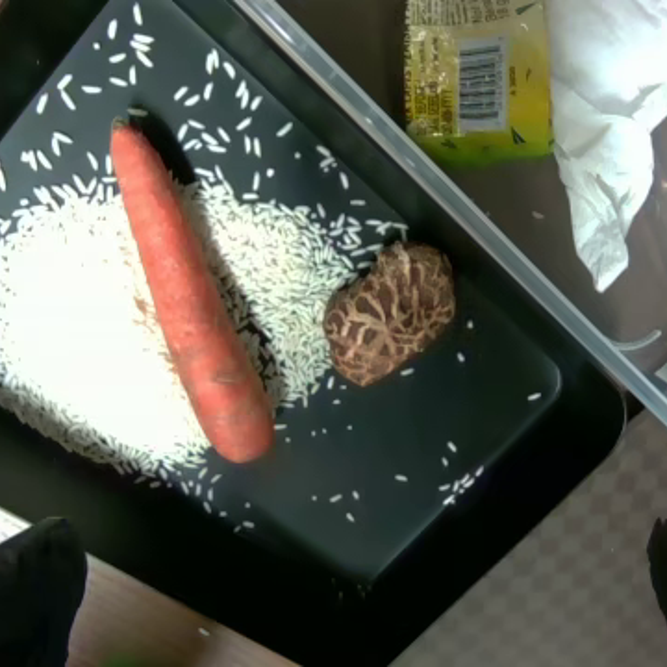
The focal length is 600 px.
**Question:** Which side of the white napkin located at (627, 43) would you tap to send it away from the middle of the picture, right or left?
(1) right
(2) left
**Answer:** (2)

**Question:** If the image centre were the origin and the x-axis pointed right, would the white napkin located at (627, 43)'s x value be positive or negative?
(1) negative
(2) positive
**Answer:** (2)

